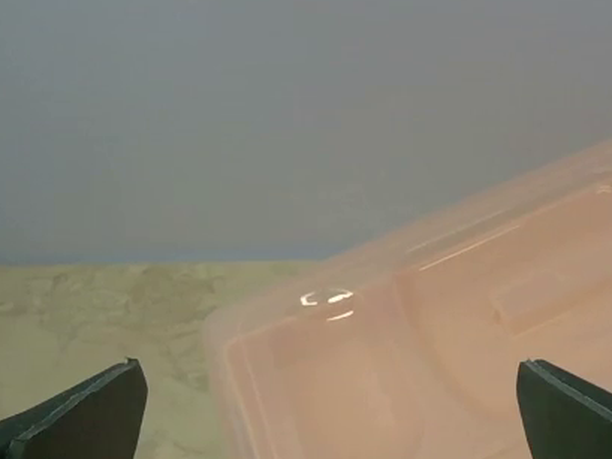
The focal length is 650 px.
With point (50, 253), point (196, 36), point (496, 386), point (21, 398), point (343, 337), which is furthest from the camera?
point (50, 253)

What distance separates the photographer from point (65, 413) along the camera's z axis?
0.345 ft

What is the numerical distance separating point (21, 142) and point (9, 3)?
0.563 ft

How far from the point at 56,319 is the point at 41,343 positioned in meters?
0.035

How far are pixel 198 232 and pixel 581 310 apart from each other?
0.506 metres

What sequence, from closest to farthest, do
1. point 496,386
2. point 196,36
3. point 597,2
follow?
point 496,386 → point 597,2 → point 196,36

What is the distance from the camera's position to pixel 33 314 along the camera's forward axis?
2.609 ft

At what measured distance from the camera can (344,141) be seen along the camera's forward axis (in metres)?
0.619

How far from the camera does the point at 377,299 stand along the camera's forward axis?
374mm

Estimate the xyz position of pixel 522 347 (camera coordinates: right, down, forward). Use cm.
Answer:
(11.1, 6.0, 32.6)

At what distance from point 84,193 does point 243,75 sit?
277 mm

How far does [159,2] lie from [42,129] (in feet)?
0.744

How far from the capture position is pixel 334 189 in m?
0.662

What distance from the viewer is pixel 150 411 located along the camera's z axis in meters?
0.638

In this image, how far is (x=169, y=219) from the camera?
756 mm

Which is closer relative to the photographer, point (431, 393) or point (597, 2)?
point (431, 393)

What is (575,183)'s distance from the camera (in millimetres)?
397

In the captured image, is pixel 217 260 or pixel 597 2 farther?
pixel 217 260

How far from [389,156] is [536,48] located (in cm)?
16.9

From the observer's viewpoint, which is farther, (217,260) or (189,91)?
(217,260)

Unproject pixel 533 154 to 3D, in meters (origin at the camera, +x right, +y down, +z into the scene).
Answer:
(0.207, -0.068, 0.576)

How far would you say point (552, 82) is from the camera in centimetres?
52.6

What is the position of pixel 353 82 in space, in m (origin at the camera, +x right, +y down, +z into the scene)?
(0.043, -0.131, 0.573)
